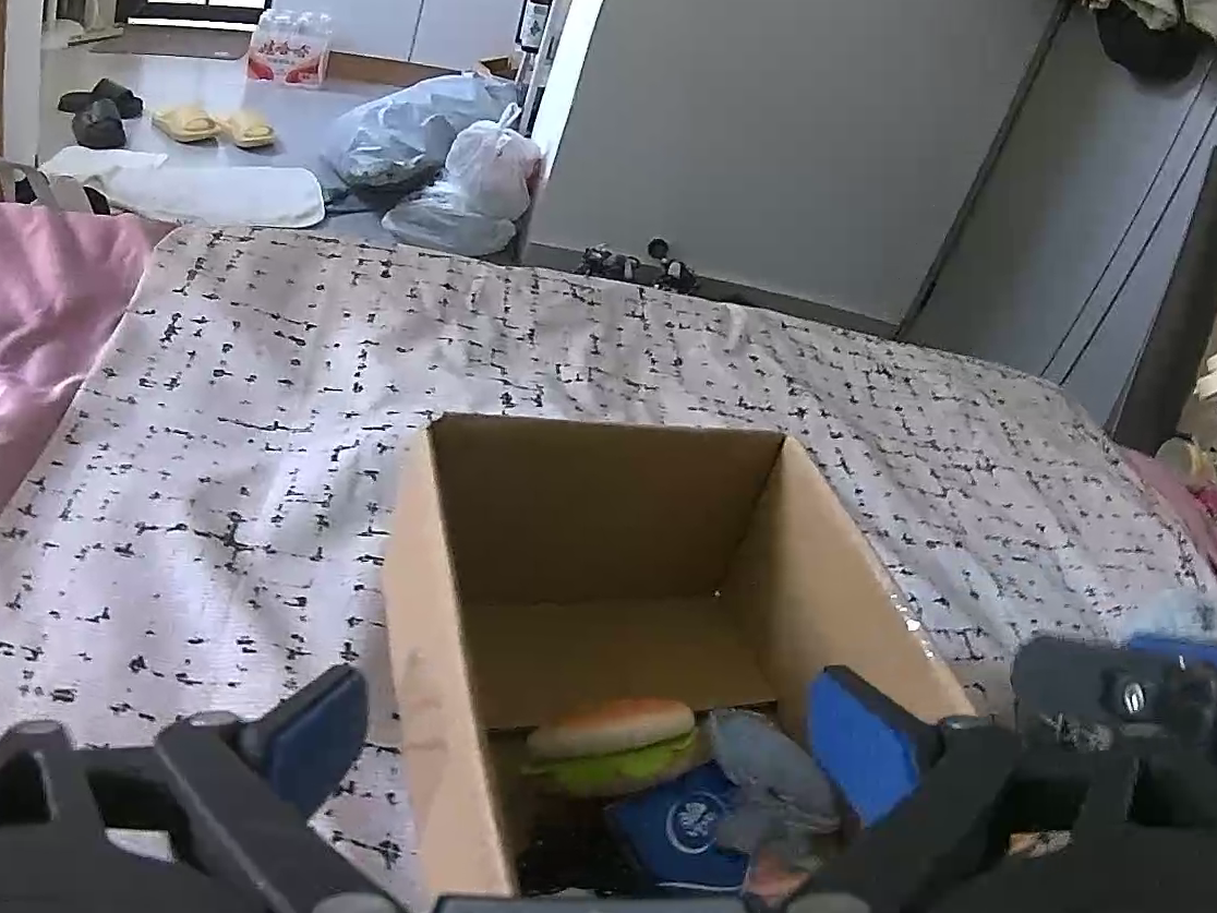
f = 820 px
[request] Longest visible extent of the plush hamburger located at <617, 747>?
[1] 16 centimetres [2] 6 centimetres [3] 4 centimetres [4] 10 centimetres
[reply] 2
[request] From the camera's point of view, which is nearer: the plush hamburger located at <617, 747> or the cardboard box located at <563, 565>?
[1] the plush hamburger [2] the cardboard box
[reply] 1
